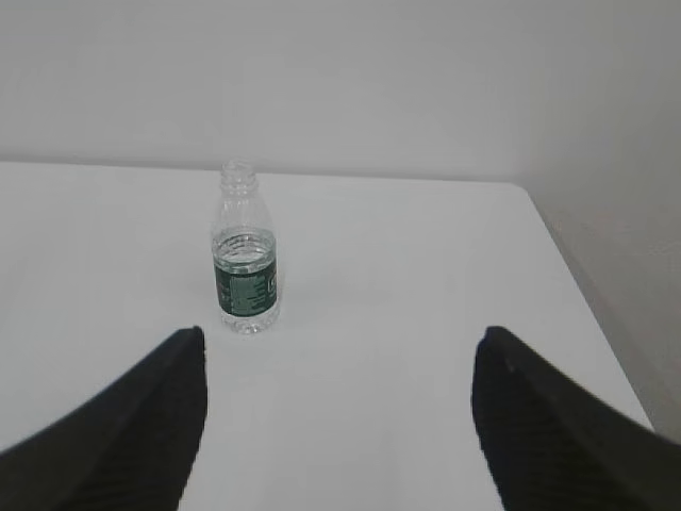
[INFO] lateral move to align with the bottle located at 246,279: 78 millimeters to the left.
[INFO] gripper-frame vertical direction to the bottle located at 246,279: Down.
